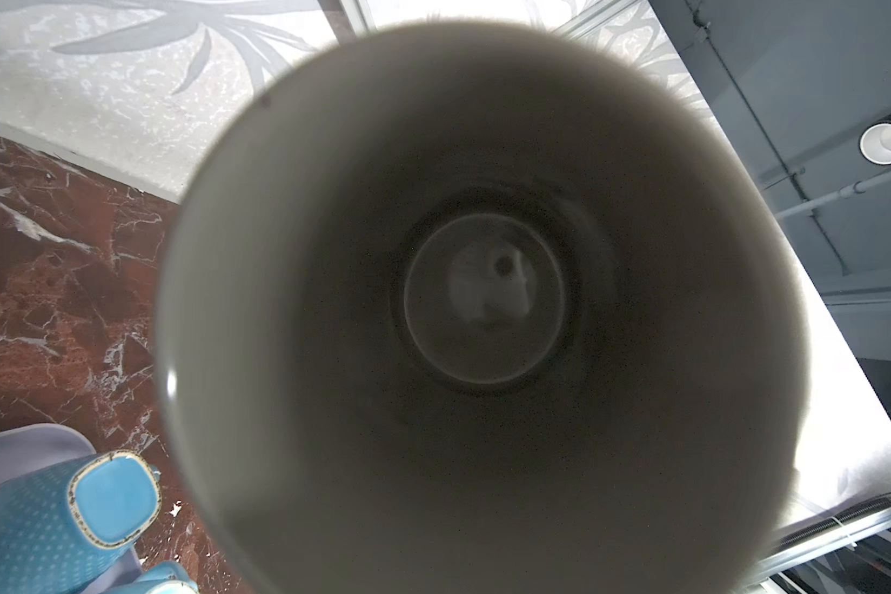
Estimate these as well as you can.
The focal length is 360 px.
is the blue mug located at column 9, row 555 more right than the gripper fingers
no
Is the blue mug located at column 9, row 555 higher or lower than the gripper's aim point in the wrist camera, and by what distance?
down: 4.1 inches
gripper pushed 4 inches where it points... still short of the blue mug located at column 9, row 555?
no
